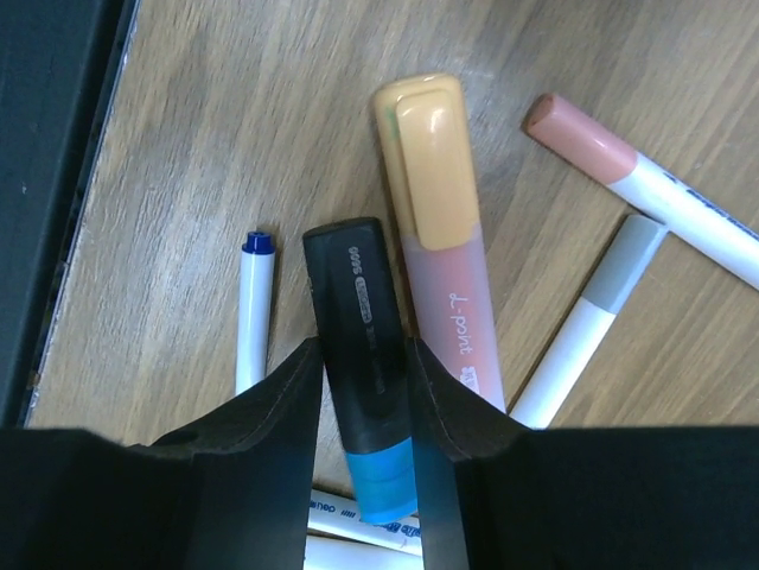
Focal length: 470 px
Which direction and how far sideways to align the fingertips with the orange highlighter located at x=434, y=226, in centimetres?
2.0 centimetres to the right.
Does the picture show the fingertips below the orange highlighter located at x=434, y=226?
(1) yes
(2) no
1
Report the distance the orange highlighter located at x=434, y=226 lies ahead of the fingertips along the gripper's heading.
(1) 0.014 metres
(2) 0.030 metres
1
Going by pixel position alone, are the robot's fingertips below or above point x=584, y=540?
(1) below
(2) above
2
